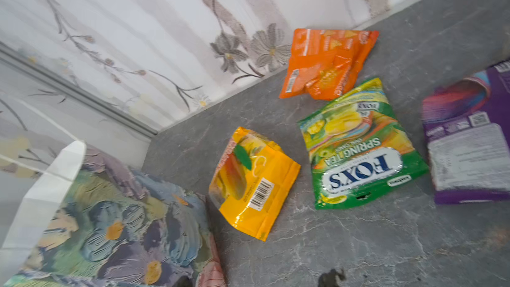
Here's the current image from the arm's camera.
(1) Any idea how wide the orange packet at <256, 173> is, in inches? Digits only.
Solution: 5.3
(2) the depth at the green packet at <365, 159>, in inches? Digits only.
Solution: 10.6
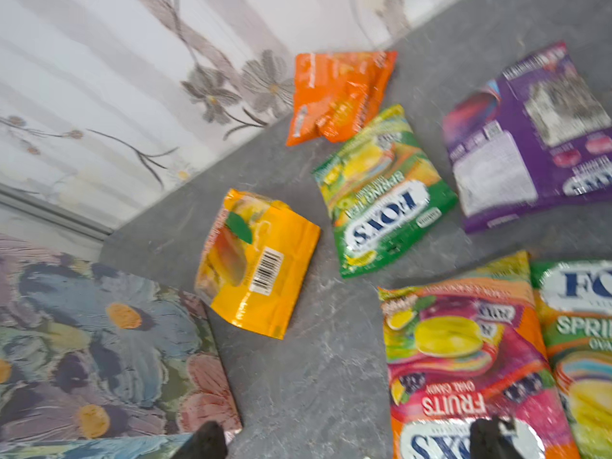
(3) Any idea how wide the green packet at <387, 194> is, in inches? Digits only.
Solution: 4.6
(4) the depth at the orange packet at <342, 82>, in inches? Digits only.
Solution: 16.5
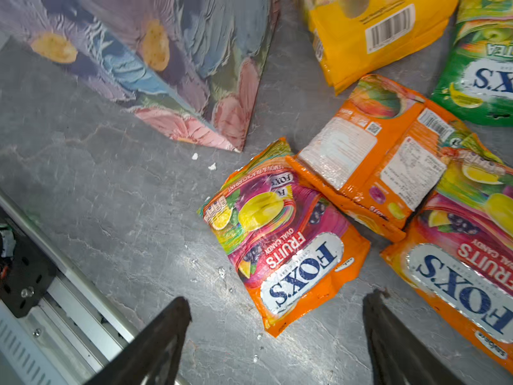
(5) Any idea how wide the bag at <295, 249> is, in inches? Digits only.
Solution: 6.2
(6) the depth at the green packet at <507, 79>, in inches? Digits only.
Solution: 8.4
